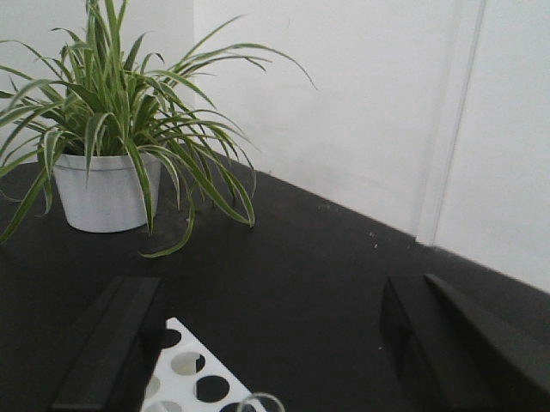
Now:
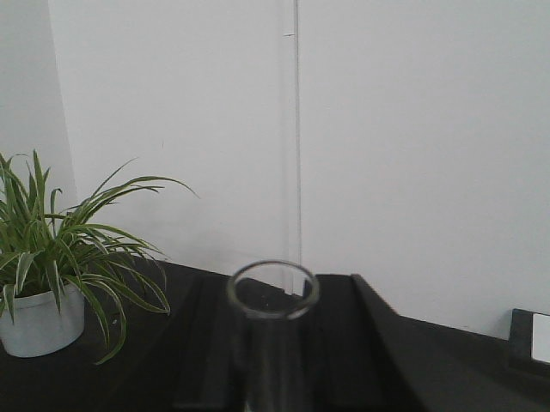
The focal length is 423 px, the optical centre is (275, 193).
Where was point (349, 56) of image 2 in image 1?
out of view
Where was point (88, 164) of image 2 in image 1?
[209, 48]
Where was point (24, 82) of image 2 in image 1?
out of view
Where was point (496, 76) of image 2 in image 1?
out of view
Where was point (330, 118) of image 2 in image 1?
out of view
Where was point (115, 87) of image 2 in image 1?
out of view
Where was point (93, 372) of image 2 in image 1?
[139, 265]
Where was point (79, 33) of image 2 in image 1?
out of view
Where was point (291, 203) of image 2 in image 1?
[447, 113]
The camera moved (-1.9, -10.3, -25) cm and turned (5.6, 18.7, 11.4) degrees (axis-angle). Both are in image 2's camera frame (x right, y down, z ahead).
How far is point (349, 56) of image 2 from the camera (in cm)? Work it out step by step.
In image 1: out of view, so can't triangulate
Depth by eye ~ 80.7 cm
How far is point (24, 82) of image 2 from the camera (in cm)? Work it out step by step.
In image 1: out of view, so can't triangulate
Depth by eye ~ 107.6 cm
